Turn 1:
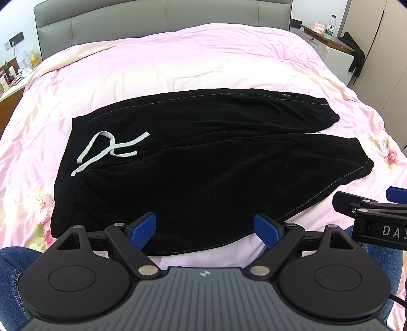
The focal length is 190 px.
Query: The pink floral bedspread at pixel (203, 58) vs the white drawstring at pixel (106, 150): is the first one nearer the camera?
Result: No.
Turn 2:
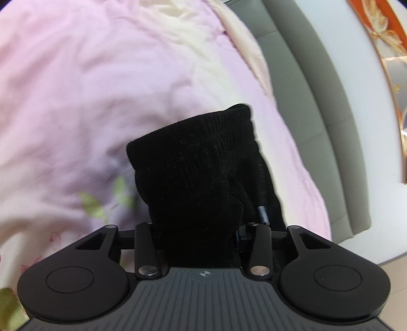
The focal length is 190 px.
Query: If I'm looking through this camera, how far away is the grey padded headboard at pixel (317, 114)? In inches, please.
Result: 35.4 in.
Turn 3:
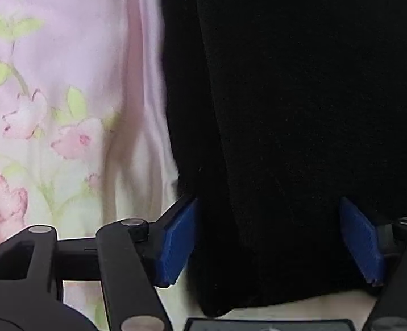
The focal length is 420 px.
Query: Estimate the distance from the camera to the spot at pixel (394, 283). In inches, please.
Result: 2.9 in.
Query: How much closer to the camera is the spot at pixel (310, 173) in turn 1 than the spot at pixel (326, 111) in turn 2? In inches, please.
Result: 19.0 in.
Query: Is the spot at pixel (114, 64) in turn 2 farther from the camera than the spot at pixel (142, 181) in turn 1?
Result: No.
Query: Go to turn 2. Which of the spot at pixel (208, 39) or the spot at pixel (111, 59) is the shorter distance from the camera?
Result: The spot at pixel (111, 59).
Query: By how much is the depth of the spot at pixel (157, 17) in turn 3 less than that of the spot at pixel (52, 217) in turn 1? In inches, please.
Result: 1.8 in.
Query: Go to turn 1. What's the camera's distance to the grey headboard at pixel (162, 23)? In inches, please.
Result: 35.4 in.
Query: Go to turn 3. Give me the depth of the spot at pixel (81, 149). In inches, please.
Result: 7.5 in.
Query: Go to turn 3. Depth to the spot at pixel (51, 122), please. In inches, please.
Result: 7.5 in.
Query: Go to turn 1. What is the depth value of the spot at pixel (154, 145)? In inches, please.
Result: 17.5 in.
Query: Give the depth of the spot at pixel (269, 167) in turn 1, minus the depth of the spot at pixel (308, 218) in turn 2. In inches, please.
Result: -12.4 in.
